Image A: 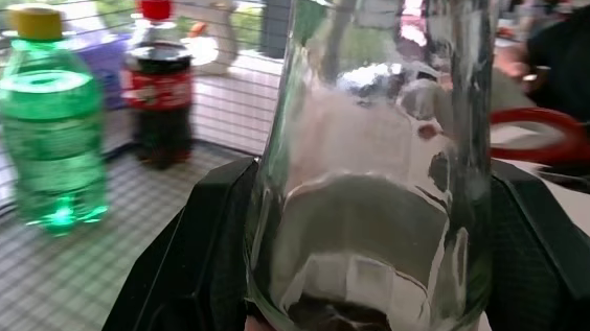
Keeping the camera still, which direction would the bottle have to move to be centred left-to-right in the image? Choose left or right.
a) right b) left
a

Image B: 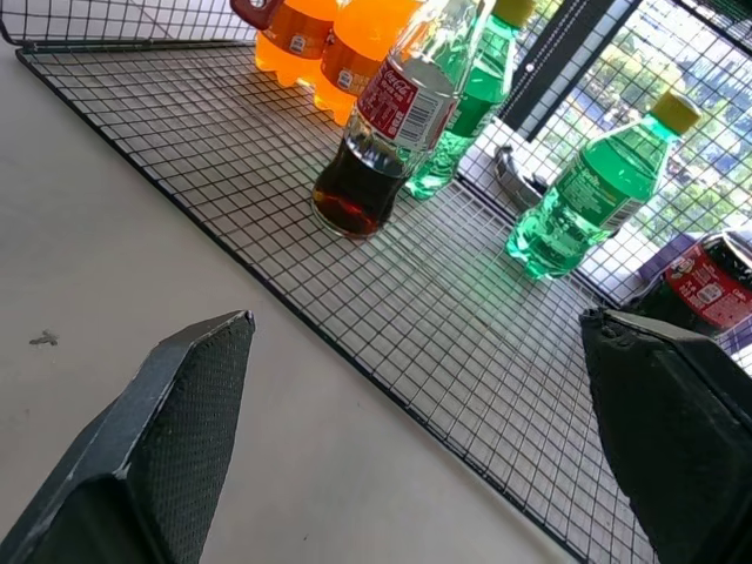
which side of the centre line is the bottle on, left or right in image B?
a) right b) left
a

